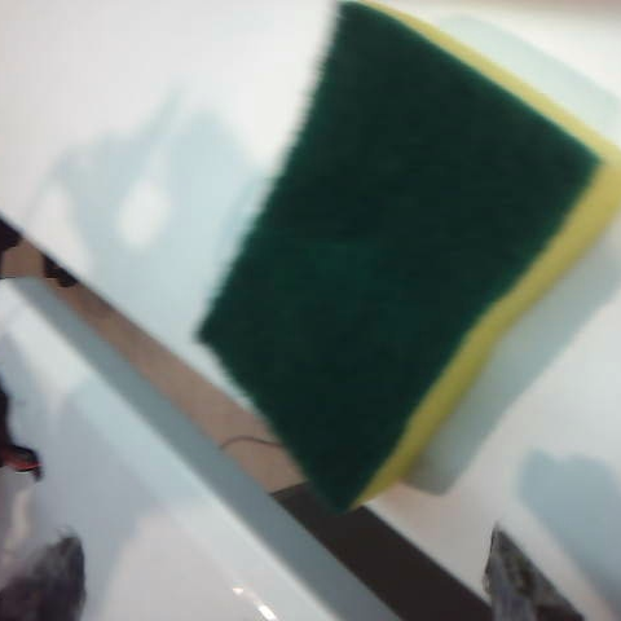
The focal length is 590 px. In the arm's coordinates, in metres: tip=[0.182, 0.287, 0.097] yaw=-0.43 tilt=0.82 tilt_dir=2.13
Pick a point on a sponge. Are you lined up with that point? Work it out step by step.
Sponge: at (437, 190)
Where the gripper would land if lowered straight down: (500, 431)
Gap right in the picture ~ -0.002 m
Gap up in the picture ~ 0.057 m
Picture right, in the arm's axes = (cos(yaw), sin(yaw)) = (cos(-0.43), sin(-0.43)) = (0.909, -0.417)
Picture up, in the arm's axes = (-sin(yaw), cos(yaw)) = (0.417, 0.909)
Move = gap right * picture right + gap up * picture up = -0.002 * (0.909, -0.417) + 0.057 * (0.417, 0.909) = (0.022, 0.053) m
Goal = tip + move = (0.182, 0.287) + (0.022, 0.053) = (0.204, 0.340) m
Length of the move = sqrt(0.022**2 + 0.053**2) = 0.057 m
Lined up (within 0.02 m)? 0.057 >= 0.02, so no
